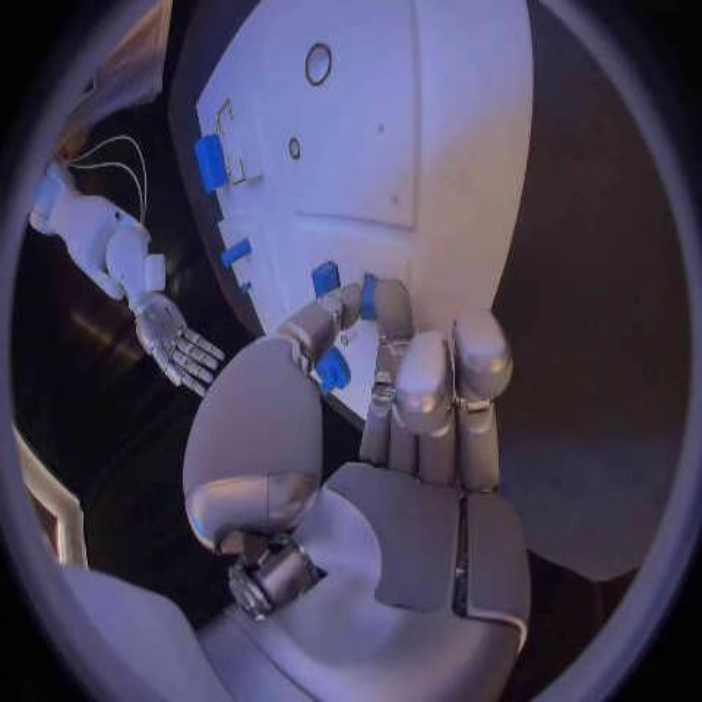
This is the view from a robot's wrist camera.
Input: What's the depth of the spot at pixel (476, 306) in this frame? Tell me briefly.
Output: Looks like 9.8 cm.
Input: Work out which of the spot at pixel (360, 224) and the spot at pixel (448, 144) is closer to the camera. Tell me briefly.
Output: Should be the spot at pixel (448, 144).
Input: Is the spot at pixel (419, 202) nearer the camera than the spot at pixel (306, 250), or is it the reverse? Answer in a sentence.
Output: The spot at pixel (419, 202) sits closer.
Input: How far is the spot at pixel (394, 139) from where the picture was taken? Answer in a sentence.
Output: Its depth is about 7.4 cm.
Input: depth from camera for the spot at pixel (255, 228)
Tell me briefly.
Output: Approximately 20.7 cm.
